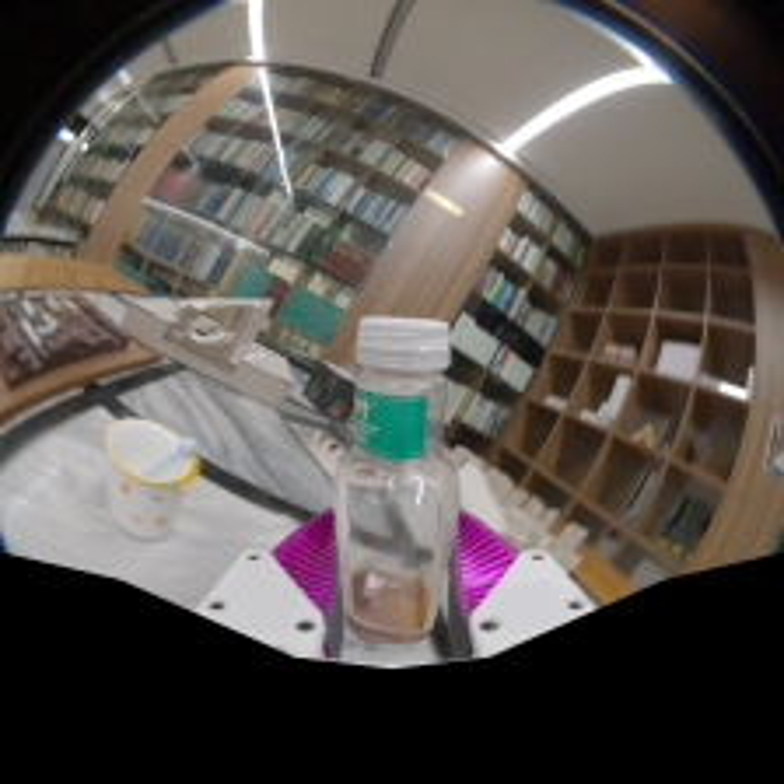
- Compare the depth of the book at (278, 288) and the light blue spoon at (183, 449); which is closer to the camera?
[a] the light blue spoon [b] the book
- a
